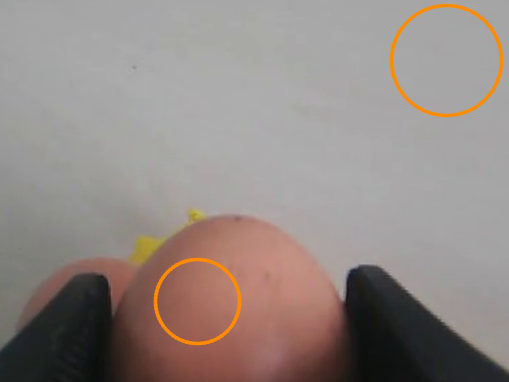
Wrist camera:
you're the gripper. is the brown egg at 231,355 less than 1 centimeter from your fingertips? nope
